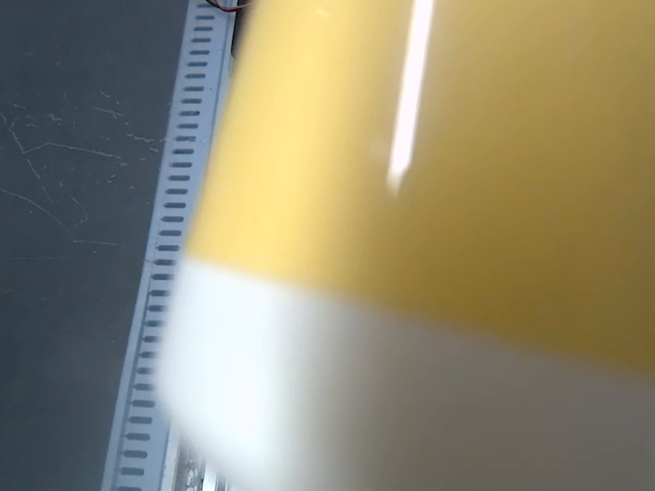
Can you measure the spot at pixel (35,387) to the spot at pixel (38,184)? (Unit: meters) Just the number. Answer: 0.159
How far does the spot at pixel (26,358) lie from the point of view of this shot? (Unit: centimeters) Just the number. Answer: 41.7
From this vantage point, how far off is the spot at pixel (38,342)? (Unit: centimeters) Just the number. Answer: 42.0
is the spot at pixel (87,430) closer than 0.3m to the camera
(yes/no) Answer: no
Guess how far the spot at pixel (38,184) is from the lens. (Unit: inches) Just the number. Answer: 18.2
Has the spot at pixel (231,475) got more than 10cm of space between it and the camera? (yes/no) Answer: no
